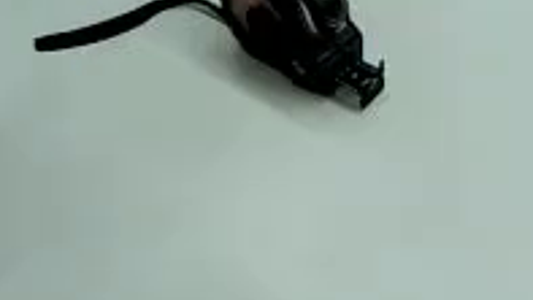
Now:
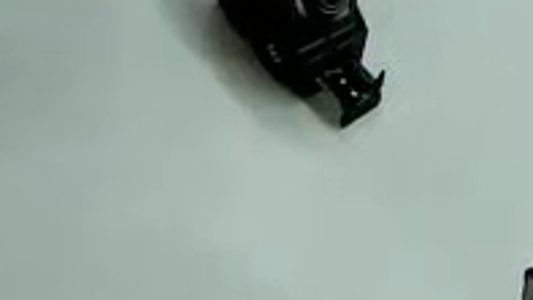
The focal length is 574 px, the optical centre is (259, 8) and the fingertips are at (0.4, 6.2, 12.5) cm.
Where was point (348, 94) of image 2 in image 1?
[361, 84]
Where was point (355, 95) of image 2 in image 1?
[366, 83]
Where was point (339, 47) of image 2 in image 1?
[346, 51]
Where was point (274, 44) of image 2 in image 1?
[297, 60]
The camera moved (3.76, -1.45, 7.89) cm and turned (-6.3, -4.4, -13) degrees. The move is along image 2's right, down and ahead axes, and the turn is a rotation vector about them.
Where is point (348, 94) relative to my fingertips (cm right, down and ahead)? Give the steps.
Match in image 1: (361, 84)
Lens distortion: small
Without the rotation = (361, 84) rotated by (6.3, 4.4, 13) degrees = (393, 48)
Parallax in y = 48 - 94 = -46 px
Pixels from centre = 48 - 8 = 40 px
Depth = (focal length · move down - pixels from centre · move ahead) / parallax = (574 · (-1.45) - 40 · 7.89) / (-46) = (-832.3 - 315.6) / (-46) = -1147.9 / (-46) = 25.0 cm
Right of the camera = (x - centre x) · depth / focal length = (348 - 259) · 25.0 / 574 = 3.9 cm
Down from the camera = (y - centre y) · depth / focal length = (94 - 8) · 25.0 / 574 = 3.7 cm
From the fingertips = (right, down, depth) - fingertips = (3.9, 3.7, 25.0) - (0.4, 6.2, 12.5) = (3.5, -2.5, 12.5) cm
Between the fingers? no
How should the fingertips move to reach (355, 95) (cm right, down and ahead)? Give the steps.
Match in image 1: (366, 83)
Lens distortion: small
Without the rotation = (366, 83) rotated by (6.3, 4.4, 13) degrees = (398, 48)
Parallax in y = 48 - 95 = -47 px
Pixels from centre = 48 - 8 = 40 px
Depth = (focal length · move down - pixels from centre · move ahead) / parallax = (574 · (-1.45) - 40 · 7.89) / (-47) = (-832.3 - 315.6) / (-47) = -1147.9 / (-47) = 24.4 cm
Right of the camera = (x - centre x) · depth / focal length = (355 - 259) · 24.4 / 574 = 4.1 cm
Down from the camera = (y - centre y) · depth / focal length = (95 - 8) · 24.4 / 574 = 3.7 cm
From the fingertips = (right, down, depth) - fingertips = (4.1, 3.7, 24.4) - (0.4, 6.2, 12.5) = (3.7, -2.5, 11.9) cm
Between the fingers? no
